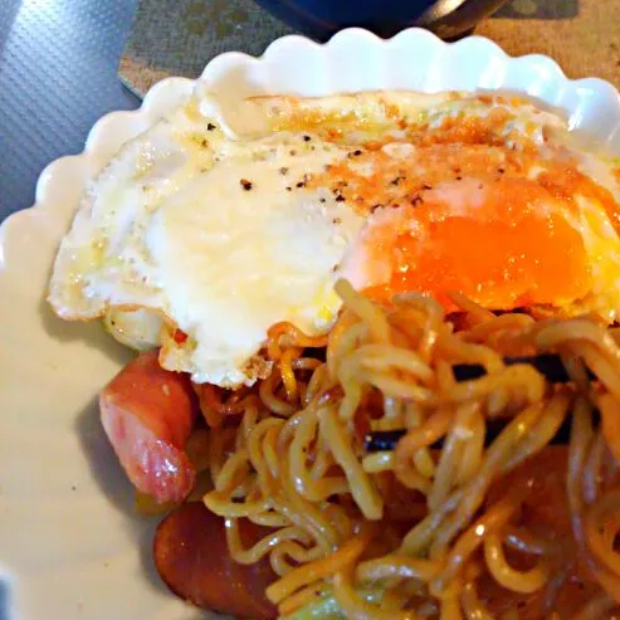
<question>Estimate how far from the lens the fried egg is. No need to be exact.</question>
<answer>28 cm.</answer>
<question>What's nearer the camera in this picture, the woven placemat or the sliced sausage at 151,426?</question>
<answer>The sliced sausage, it seems.</answer>
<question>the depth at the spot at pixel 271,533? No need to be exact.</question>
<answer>Around 26 cm.</answer>
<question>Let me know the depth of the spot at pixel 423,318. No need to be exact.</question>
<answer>That's 25 cm.</answer>
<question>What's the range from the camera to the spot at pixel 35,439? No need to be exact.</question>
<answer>About 26 cm from the camera.</answer>
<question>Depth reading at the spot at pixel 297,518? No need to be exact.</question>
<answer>The camera is 25 cm from the spot at pixel 297,518.</answer>
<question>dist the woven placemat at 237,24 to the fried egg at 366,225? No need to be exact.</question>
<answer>10 cm</answer>
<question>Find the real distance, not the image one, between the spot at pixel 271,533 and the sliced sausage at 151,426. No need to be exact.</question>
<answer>They're about 3 cm apart.</answer>
